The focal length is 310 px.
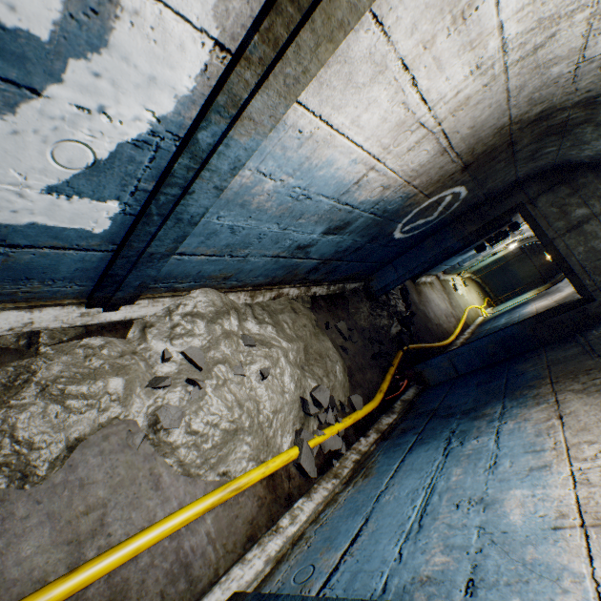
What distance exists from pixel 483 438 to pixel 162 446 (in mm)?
1918

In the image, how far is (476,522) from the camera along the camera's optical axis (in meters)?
1.22

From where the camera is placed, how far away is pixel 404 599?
103cm

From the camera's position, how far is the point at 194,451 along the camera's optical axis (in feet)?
5.82

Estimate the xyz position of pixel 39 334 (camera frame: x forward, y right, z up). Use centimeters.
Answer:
(156, -133, -17)

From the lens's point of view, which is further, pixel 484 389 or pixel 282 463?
pixel 484 389

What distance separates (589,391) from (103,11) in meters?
2.72

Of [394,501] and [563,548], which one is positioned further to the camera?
[394,501]

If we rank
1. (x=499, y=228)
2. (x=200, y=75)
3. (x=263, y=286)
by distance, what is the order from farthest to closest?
(x=499, y=228), (x=263, y=286), (x=200, y=75)

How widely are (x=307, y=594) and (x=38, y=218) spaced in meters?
1.82

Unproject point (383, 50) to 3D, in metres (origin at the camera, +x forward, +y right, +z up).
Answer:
(1.09, 0.30, 0.89)

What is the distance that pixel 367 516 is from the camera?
1.66 meters

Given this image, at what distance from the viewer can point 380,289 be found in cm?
437

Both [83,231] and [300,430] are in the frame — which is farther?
[300,430]

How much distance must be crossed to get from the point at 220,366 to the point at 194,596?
46.4 inches

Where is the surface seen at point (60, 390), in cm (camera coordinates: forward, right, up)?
(142, -111, -42)

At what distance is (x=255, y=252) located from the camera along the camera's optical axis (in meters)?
2.08

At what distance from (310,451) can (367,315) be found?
2315mm

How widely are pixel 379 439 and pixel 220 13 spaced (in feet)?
9.98

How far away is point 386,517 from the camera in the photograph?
5.13 ft

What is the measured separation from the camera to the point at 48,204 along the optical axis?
105 centimetres

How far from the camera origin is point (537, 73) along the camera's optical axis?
1576mm

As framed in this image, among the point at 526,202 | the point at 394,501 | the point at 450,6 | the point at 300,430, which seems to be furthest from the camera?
the point at 526,202
